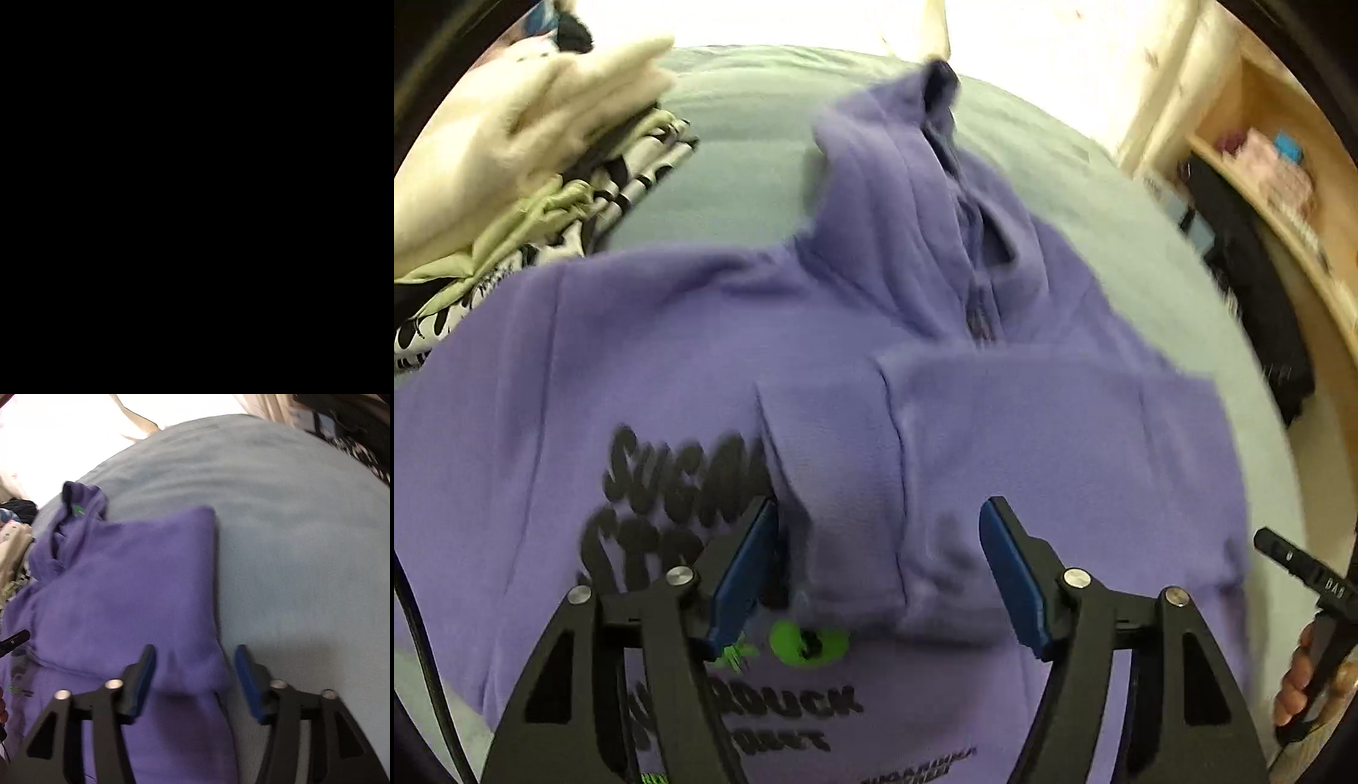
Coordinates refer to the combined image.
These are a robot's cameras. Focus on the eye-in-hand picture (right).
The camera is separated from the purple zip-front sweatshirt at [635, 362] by 14.0 cm.
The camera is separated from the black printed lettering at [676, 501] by 12.1 cm.
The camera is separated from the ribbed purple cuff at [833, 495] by 12.1 cm.
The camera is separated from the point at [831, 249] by 17.8 cm.
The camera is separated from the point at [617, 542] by 10.7 cm.
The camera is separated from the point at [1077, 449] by 17.6 cm.
